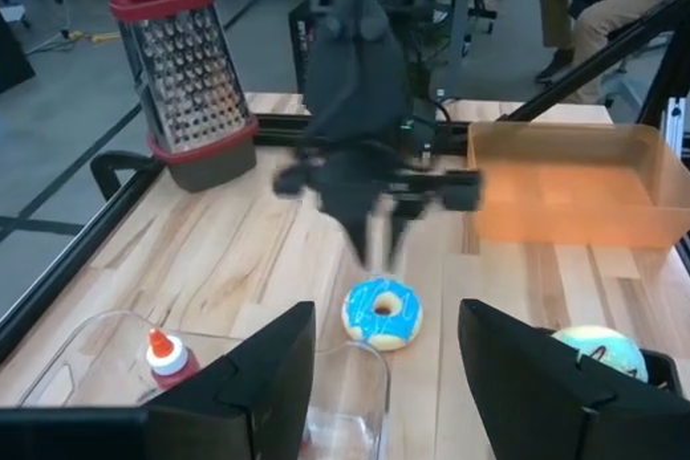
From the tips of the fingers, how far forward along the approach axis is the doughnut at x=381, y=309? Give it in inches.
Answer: 12.3 in
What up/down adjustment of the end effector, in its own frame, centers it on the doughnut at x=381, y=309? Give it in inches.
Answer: 6.7 in down
